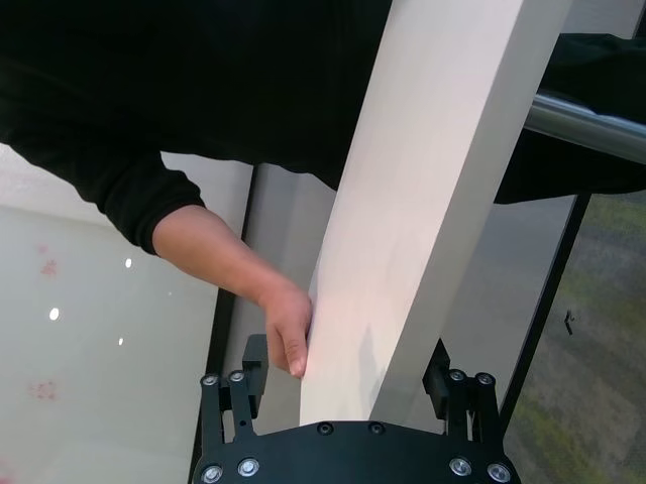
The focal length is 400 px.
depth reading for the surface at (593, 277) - 44 inches
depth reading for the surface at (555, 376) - 47 inches
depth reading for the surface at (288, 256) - 48 inches
